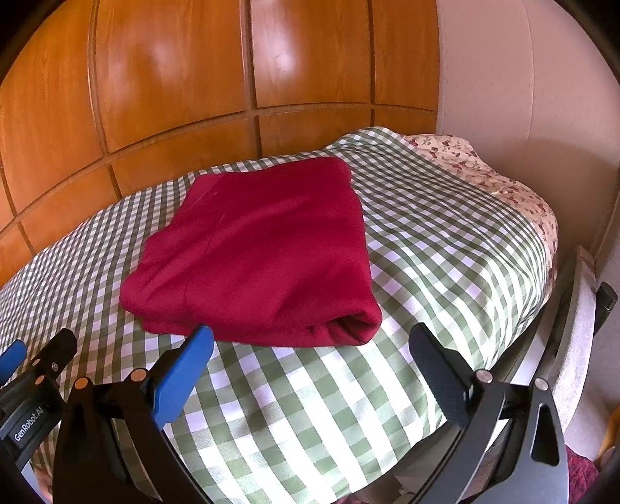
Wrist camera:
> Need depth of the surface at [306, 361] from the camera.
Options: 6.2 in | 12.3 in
6.2 in
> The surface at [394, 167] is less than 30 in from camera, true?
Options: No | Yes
Yes
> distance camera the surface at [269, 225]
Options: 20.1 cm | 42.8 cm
20.1 cm
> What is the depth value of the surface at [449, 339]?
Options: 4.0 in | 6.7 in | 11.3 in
6.7 in
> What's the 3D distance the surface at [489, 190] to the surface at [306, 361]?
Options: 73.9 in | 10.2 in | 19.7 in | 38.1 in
19.7 in
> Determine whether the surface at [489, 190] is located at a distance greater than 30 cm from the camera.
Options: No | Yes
Yes
